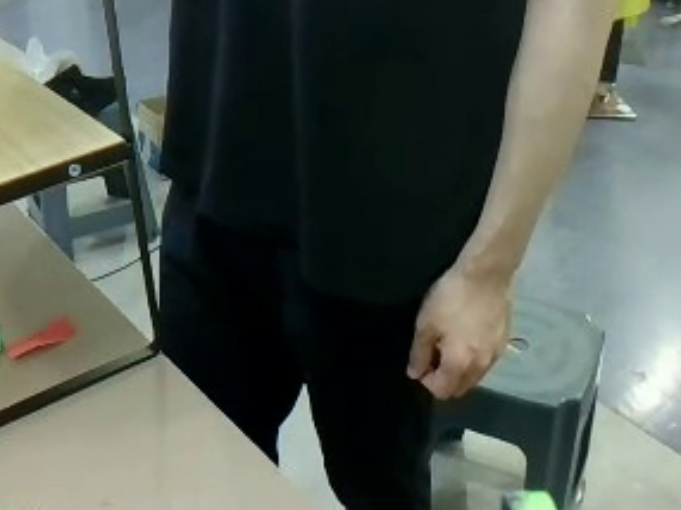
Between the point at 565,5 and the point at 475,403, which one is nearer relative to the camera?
the point at 565,5

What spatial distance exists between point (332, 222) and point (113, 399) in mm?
239

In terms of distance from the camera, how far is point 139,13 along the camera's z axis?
3579 mm

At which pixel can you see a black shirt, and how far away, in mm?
(405, 41), 606 mm

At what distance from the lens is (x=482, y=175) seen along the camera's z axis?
0.67m

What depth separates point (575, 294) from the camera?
2.13 metres

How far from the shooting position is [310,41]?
2.040 feet

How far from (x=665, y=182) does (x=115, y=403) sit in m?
2.47

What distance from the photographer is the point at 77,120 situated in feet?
1.71

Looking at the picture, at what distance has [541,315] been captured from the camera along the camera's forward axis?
137.7cm

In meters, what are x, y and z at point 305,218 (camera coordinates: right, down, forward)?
(-0.028, -0.030, 0.705)

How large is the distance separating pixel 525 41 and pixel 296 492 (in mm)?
352

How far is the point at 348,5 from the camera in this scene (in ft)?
1.96

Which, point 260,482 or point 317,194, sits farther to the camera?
point 317,194

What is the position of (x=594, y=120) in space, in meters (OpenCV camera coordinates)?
(0.944, -0.496, 3.066)

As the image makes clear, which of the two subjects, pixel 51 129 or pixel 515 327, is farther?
pixel 515 327

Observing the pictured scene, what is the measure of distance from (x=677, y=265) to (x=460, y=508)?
3.861 ft

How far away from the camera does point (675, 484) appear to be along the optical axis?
158.1 centimetres
